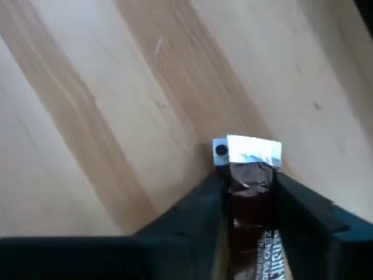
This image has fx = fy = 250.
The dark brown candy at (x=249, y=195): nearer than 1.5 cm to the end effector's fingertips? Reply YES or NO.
NO
